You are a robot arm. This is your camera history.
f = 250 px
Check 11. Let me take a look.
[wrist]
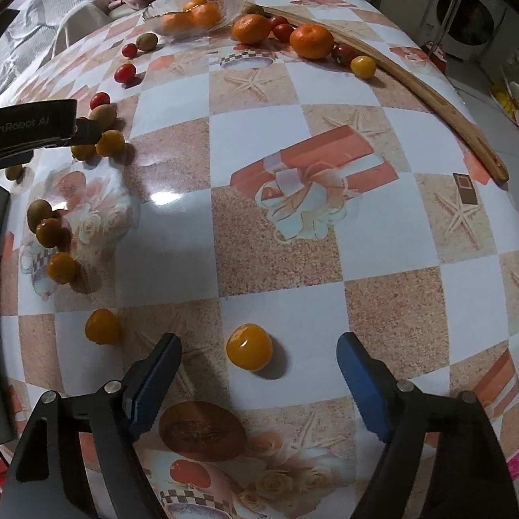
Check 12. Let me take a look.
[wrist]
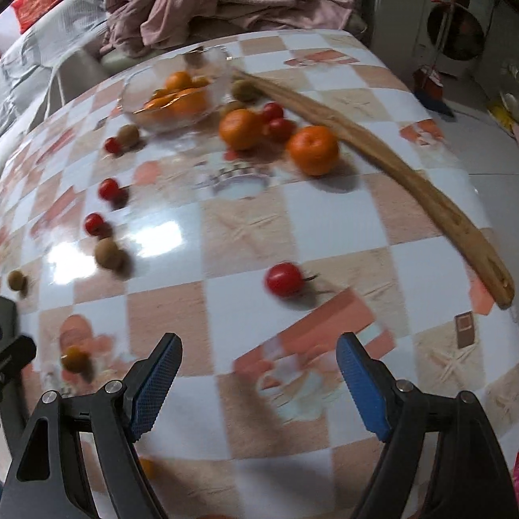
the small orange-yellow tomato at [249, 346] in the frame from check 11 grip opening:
0.022 m
